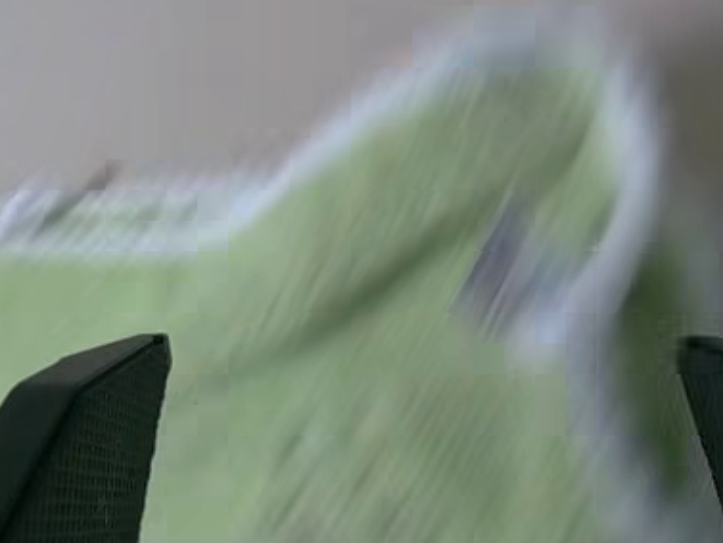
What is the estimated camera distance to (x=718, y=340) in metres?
0.100

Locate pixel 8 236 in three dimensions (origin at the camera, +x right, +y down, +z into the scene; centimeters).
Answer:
(-13.2, -1.3, 27.9)

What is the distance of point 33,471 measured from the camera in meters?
0.064

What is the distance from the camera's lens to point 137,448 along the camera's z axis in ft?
0.295

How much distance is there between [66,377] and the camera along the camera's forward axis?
7.7cm

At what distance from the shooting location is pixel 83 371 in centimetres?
8.0

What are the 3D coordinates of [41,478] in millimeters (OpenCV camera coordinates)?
(-28, 18, 64)

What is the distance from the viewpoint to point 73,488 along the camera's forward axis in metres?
0.070

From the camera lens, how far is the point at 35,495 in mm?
62

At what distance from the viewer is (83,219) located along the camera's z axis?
0.264 m

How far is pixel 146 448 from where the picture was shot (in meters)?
0.094
